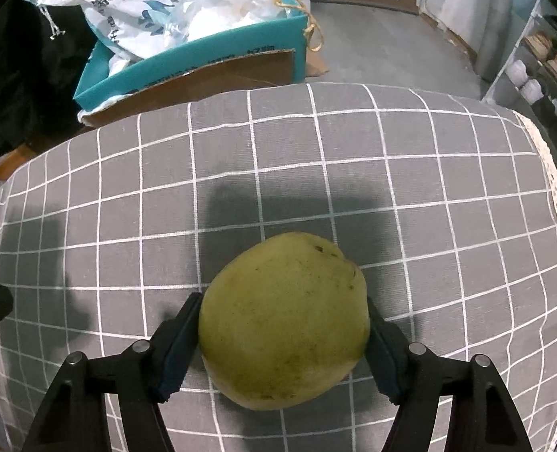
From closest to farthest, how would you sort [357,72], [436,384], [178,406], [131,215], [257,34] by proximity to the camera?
[436,384]
[178,406]
[131,215]
[257,34]
[357,72]

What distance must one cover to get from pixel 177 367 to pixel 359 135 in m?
0.155

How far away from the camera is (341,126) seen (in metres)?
0.144

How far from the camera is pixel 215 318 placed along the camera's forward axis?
0.081m

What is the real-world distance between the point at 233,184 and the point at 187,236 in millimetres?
42

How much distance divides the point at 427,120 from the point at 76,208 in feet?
0.891

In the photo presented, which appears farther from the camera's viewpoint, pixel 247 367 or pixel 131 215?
pixel 131 215

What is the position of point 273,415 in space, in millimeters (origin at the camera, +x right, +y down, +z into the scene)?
(-3, 109, 111)

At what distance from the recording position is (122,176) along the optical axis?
5.92 inches

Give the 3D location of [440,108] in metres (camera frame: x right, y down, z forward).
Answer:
(0.116, -0.086, 0.135)

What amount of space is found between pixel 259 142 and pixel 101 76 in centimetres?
39.8

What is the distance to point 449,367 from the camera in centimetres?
6.0

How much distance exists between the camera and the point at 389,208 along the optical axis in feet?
0.458

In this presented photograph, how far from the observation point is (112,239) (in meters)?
0.145

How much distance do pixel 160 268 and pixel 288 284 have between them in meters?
0.100

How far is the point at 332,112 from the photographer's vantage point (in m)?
0.144

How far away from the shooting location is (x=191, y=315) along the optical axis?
9.3 centimetres

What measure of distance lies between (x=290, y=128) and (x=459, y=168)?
0.121 m

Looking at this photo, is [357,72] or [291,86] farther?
[357,72]

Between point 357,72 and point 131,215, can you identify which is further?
point 357,72

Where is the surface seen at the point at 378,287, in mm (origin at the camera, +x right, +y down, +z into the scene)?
(57, 35, 130)

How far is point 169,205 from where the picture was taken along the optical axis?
0.147 meters

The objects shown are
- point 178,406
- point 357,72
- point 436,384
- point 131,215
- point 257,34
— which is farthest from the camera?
point 357,72
